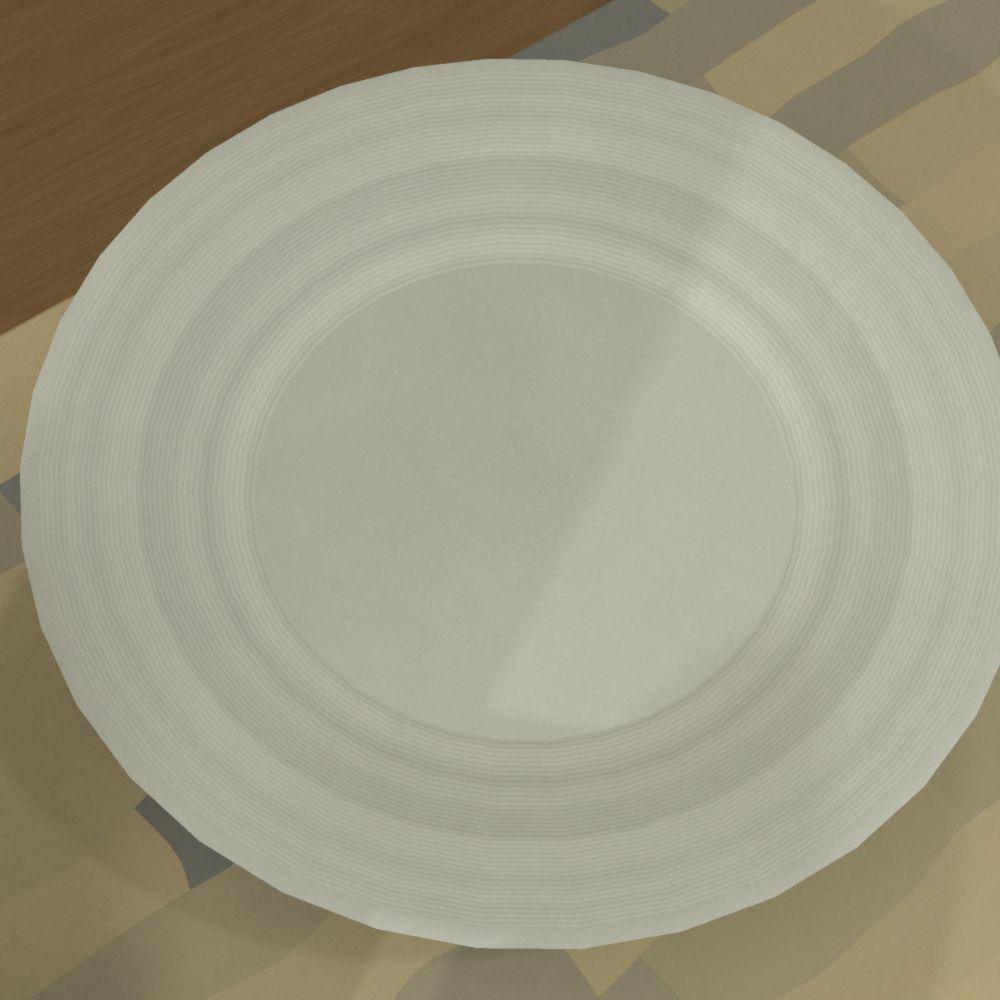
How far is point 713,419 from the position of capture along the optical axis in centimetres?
29.5

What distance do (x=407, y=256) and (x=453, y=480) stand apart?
52 mm

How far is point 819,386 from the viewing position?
29.4 cm

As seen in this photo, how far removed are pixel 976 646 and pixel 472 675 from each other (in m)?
0.088

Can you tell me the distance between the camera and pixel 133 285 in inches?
11.35

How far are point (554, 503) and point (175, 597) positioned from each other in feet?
0.240

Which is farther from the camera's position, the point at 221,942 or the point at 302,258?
the point at 302,258

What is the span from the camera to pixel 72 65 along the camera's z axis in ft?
5.151

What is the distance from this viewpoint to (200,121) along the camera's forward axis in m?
1.539

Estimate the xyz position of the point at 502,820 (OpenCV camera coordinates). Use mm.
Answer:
(0, 54, 250)

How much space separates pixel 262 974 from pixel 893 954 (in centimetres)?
10.6

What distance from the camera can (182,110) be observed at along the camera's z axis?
1.545 m

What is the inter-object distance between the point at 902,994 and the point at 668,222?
15.6cm

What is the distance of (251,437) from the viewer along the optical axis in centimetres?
29.0

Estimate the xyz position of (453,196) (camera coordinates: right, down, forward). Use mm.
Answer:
(-10, -64, 311)

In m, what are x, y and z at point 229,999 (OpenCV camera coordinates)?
(-0.045, 0.083, 0.247)

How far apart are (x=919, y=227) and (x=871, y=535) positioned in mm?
83

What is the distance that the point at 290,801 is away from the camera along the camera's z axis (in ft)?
0.806

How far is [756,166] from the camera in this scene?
30.6cm

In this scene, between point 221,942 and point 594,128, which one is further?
point 594,128
